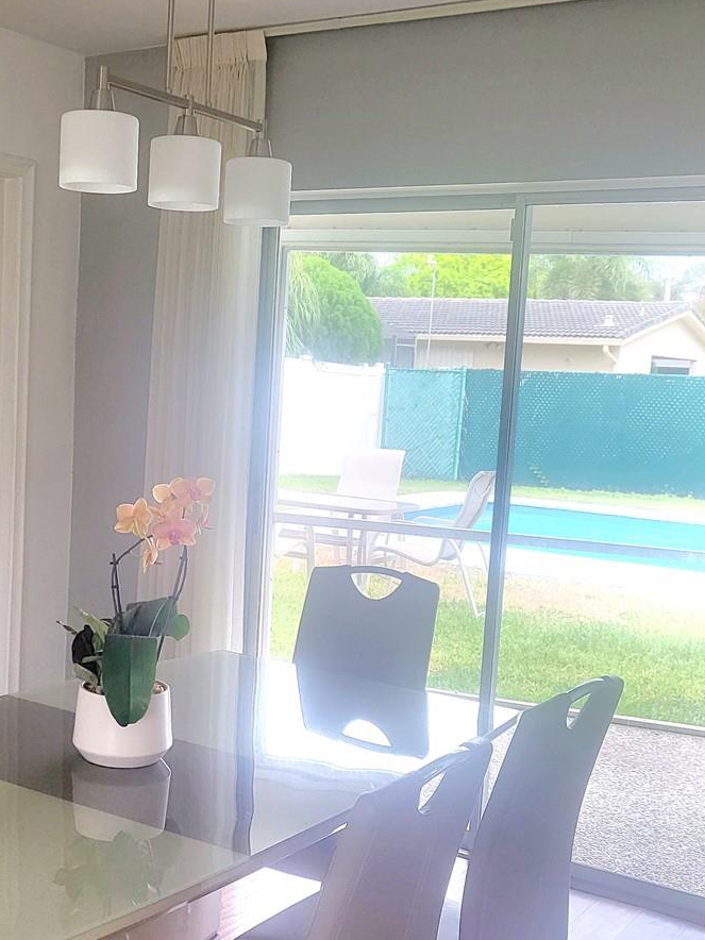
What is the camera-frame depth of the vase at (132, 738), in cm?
232.2
